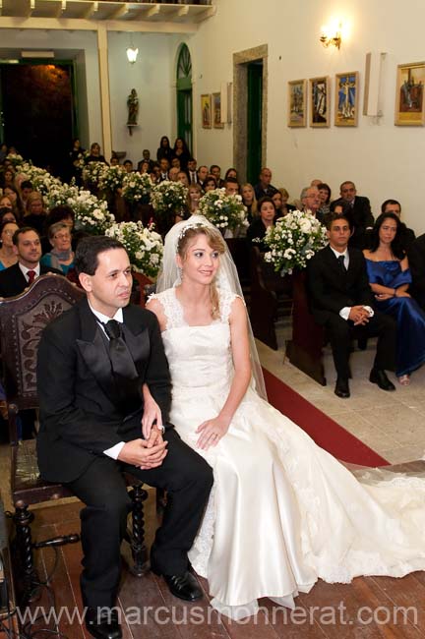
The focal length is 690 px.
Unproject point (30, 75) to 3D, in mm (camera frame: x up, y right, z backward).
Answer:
(6887, -5113, -19547)

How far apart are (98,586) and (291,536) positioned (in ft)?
2.85

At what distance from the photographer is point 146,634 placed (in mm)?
2900

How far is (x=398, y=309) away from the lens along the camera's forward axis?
6.16 m

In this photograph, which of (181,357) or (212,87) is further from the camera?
(212,87)

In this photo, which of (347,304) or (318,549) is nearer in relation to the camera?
(318,549)

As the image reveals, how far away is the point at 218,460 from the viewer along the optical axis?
3.10m

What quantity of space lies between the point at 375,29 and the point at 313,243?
15.3 feet

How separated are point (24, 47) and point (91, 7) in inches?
153

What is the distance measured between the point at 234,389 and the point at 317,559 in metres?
0.89

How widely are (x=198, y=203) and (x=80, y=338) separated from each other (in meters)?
6.69

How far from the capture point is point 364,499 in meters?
3.50

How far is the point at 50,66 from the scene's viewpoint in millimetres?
19719

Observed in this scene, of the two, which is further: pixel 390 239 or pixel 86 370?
pixel 390 239

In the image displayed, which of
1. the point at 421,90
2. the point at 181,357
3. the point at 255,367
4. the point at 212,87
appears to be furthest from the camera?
the point at 212,87

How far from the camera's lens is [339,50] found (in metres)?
10.4

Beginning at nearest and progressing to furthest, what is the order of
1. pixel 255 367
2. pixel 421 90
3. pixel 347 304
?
pixel 255 367, pixel 347 304, pixel 421 90

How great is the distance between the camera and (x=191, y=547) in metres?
3.14

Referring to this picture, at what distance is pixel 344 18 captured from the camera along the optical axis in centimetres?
1014

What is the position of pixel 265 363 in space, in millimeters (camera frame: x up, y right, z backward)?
(-417, 501, -6605)

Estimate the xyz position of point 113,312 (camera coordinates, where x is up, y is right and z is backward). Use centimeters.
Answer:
(3, -44, -306)

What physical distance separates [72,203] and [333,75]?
5467 millimetres

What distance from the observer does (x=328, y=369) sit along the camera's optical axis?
21.1 feet
